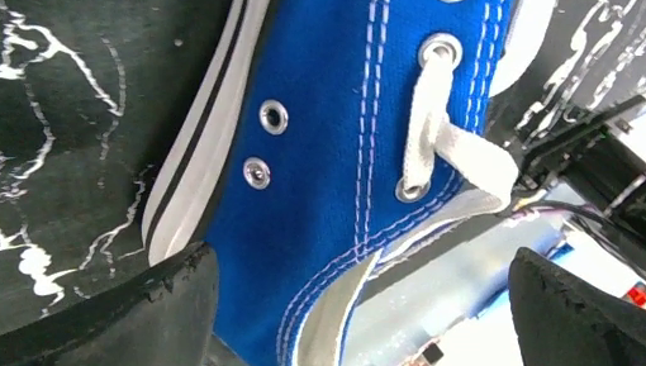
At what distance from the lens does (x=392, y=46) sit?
0.121 m

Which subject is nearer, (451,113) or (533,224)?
(451,113)

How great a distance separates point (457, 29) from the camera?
0.386 ft

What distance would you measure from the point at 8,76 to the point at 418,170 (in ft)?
0.320

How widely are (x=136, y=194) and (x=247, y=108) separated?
0.208ft

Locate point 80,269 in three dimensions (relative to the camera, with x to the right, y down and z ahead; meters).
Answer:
(-0.084, 0.030, 0.199)

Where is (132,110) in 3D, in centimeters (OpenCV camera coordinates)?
(-5.4, -2.1, 16.0)

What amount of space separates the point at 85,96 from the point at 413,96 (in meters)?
0.086

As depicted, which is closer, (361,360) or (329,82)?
(329,82)

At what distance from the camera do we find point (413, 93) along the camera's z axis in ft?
0.404

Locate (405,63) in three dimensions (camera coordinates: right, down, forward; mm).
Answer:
(19, -27, 122)

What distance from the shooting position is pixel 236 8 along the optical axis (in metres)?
0.151

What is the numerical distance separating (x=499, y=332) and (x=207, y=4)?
3.668 feet

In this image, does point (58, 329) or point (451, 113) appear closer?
point (58, 329)

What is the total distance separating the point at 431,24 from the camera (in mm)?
118

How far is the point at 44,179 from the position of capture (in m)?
0.160

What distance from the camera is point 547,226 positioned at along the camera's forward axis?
2.441 feet

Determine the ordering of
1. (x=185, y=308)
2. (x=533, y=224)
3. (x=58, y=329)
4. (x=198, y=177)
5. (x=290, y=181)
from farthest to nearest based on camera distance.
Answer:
(x=533, y=224) > (x=198, y=177) > (x=290, y=181) > (x=185, y=308) > (x=58, y=329)

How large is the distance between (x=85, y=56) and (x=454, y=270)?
495 millimetres

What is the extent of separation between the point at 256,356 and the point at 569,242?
2.800 feet

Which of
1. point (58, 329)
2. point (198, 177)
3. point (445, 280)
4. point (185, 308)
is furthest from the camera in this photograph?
point (445, 280)

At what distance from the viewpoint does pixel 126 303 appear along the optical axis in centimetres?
9.7

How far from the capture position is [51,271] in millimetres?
191
